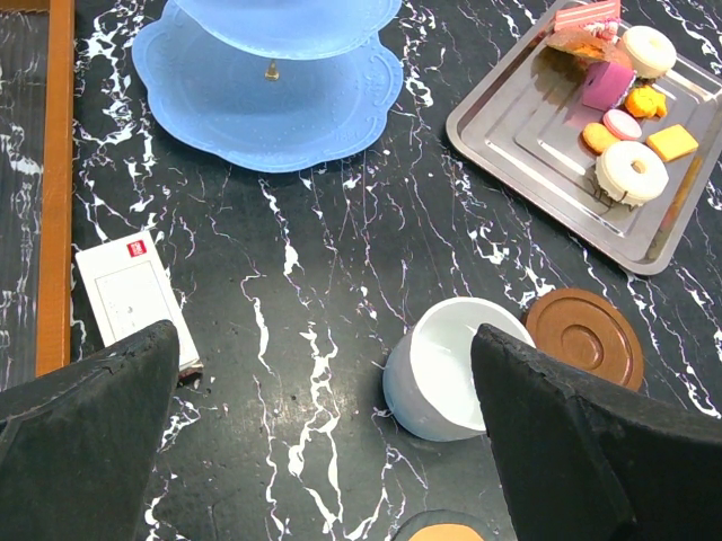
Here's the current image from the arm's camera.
In camera coordinates, the white donut at 631,171 has a depth of 50 centimeters.
The silver tray at 528,124 lies at roughly 55 centimeters from the camera.
The vector from the white donut at 631,171 to the silver tray at 528,124 has a length of 11 centimeters.
The pink block at 607,86 appears at a camera distance of 56 centimeters.
